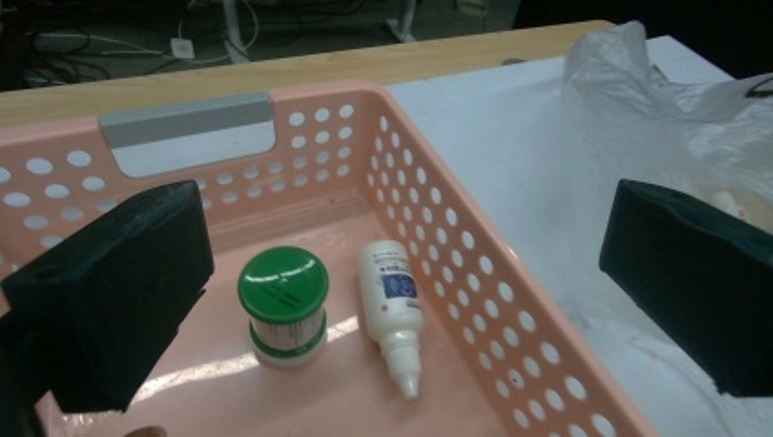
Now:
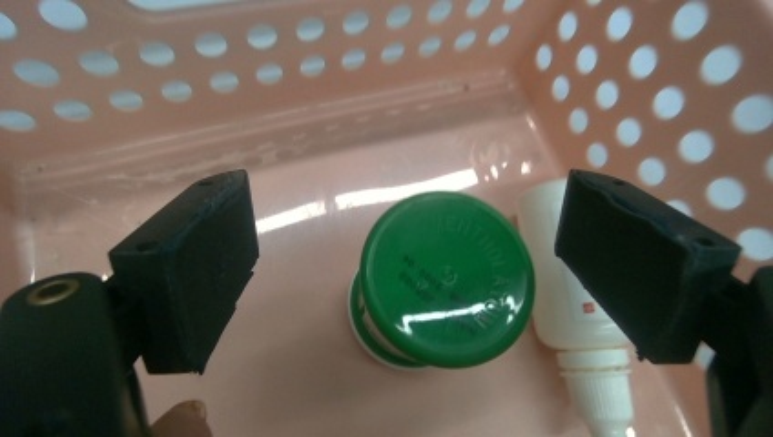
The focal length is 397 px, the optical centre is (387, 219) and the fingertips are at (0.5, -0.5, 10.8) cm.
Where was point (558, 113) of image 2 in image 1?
[383, 210]
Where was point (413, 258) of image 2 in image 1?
[266, 278]
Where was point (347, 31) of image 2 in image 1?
[247, 178]
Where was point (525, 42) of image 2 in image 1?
[361, 173]
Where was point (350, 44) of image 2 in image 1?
[251, 184]
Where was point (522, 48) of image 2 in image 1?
[360, 176]
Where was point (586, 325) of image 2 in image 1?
[385, 318]
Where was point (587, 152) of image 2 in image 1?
[398, 229]
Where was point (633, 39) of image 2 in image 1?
[395, 166]
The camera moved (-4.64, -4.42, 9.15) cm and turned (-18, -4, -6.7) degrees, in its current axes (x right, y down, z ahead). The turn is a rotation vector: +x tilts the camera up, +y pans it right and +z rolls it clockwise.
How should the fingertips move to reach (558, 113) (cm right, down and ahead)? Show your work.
Same point in image 1: (383, 210)
Lens distortion: small
With the camera's turn undone = (383, 210) rotated by (18, 4, 6.7) degrees = (420, 81)
Shift in x = 420 - 558 = -138 px
Pixels from centre = 420 - 387 = 33 px
Depth = (focal length · move right - pixels from centre · move ahead) / shift = (397 · (-4.64) - 33 · 9.15) / (-138) = (-1842.08 - 301.95) / (-138) = -2144.03 / (-138) = 15.5 cm
Right of the camera = (x - centre x) · depth / focal length = (558 - 387) · 15.5 / 397 = 6.7 cm
Down from the camera = (y - centre y) · depth / focal length = (113 - 219) · 15.5 / 397 = -4.1 cm
From the fingertips = (right, down, depth) - fingertips = (6.7, -4.1, 15.5) - (0.5, -0.5, 10.8) = (6.2, -3.6, 4.7) cm
Between the fingers? no
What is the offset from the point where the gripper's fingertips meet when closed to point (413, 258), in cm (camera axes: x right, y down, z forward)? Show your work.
Same point in image 1: (266, 278)
Lens distortion: small
With the camera's turn undone = (266, 278) rotated by (18, 4, 6.7) degrees = (296, 140)
Shift in y = 140 - 258 = -118 px
Pixels from centre = 140 - 219 = -79 px
Depth = (focal length · move down - pixels from centre · move ahead) / shift = (397 · (-4.42) - (-79) · 9.15) / (-118) = (-1754.74 - (-722.85)) / (-118) = -1031.89 / (-118) = 8.7 cm
Right of the camera = (x - centre x) · depth / focal length = (413 - 387) · 8.7 / 397 = 0.6 cm
Down from the camera = (y - centre y) · depth / focal length = (258 - 219) · 8.7 / 397 = 0.9 cm
From the fingertips = (right, down, depth) - fingertips = (0.6, 0.9, 8.7) - (0.5, -0.5, 10.8) = (0.1, 1.4, -2.1) cm
Between the fingers? yes
